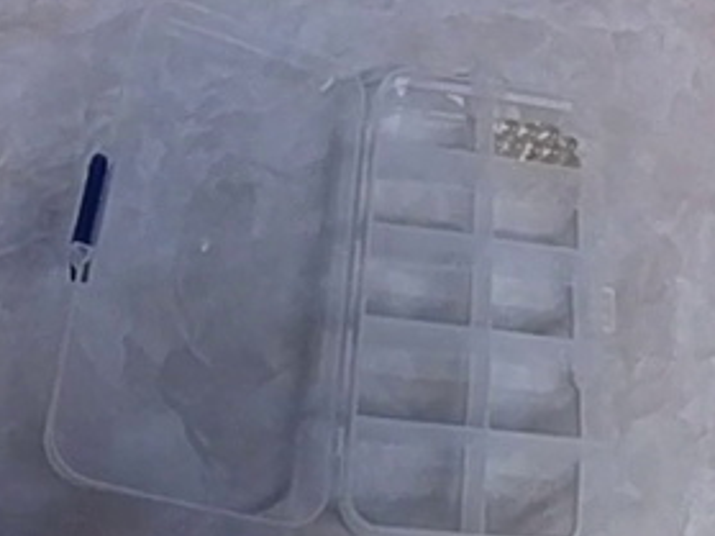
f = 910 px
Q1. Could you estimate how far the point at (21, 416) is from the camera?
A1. The point at (21, 416) sits 8.5 inches from the camera.

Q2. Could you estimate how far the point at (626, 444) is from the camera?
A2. The point at (626, 444) sits 9.1 inches from the camera.

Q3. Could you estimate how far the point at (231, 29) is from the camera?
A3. The point at (231, 29) sits 10.7 inches from the camera.

